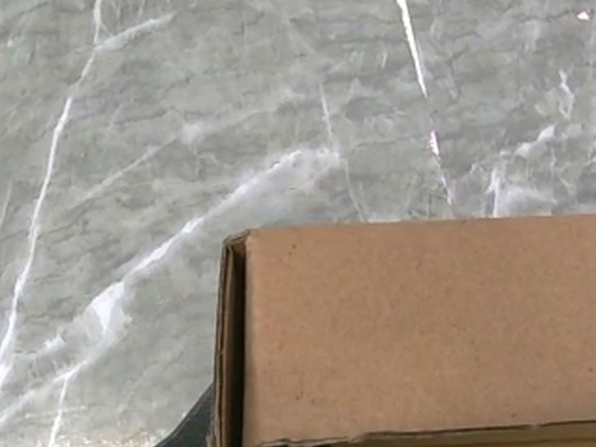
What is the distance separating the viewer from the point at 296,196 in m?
0.243

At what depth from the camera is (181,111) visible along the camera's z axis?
0.250 meters

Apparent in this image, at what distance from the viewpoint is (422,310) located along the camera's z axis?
9.6 cm

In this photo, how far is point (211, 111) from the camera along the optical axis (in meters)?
0.252

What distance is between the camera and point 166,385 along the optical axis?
213mm

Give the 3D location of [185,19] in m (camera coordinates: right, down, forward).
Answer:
(-0.039, -0.071, 0.266)

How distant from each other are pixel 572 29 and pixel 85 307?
0.666ft

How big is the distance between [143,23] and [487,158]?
0.128 m

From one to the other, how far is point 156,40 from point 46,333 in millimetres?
109

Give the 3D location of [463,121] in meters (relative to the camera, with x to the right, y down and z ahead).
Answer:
(0.057, -0.035, 0.262)

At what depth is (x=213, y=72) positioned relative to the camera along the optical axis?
258mm

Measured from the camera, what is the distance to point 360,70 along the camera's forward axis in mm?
265

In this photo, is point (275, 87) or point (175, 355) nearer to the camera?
point (175, 355)

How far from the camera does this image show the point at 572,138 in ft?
0.867

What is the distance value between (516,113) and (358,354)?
0.638 ft

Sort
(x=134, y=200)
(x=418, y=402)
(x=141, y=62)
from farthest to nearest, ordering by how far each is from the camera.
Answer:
(x=141, y=62)
(x=134, y=200)
(x=418, y=402)

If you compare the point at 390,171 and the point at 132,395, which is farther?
the point at 390,171

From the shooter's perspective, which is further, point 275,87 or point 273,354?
point 275,87

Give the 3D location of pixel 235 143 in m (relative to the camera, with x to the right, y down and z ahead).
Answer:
(-0.021, -0.026, 0.248)

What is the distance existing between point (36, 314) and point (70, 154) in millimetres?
54

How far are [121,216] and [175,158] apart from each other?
27 millimetres

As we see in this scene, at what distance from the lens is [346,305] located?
0.316 ft

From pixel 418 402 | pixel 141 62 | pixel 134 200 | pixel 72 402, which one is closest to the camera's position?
pixel 418 402
